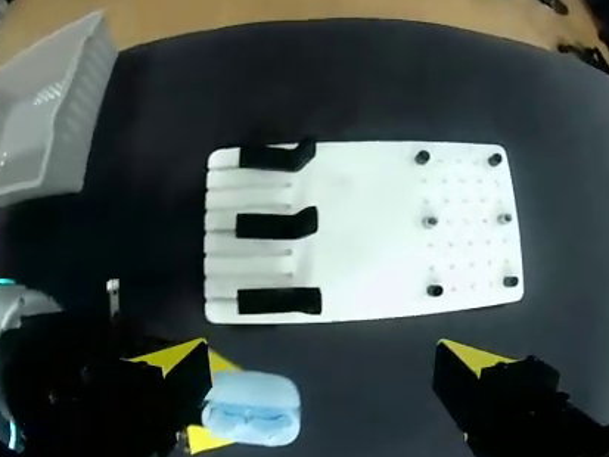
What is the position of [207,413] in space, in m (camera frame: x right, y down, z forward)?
(-0.049, 0.089, 0.127)

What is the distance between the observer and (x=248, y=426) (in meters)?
0.12

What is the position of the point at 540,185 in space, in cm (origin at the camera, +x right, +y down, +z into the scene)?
(25.1, -4.9, 26.3)

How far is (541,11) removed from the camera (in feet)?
3.81

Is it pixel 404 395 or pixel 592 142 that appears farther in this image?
pixel 592 142

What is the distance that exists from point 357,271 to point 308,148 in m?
0.11

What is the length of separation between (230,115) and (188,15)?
1.49m

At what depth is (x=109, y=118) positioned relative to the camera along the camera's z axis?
0.32m

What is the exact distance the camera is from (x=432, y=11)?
118.4 cm

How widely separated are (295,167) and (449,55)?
0.770ft

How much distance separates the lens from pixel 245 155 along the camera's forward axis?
0.853ft

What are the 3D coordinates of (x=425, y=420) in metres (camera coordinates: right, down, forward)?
(0.108, 0.179, 0.233)

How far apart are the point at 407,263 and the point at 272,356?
143mm

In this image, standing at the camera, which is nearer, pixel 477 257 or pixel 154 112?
pixel 477 257

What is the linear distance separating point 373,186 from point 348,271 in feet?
0.26

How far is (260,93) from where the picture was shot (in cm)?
30.2

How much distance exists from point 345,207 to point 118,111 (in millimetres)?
298

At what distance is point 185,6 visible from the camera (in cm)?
128.6

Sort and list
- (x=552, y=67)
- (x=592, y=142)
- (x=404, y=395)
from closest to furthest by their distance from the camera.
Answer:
(x=404, y=395)
(x=592, y=142)
(x=552, y=67)

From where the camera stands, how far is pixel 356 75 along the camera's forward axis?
299 mm

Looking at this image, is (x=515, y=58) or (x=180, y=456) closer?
(x=180, y=456)

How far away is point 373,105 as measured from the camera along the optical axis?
291 mm

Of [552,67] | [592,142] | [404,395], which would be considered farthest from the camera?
[552,67]
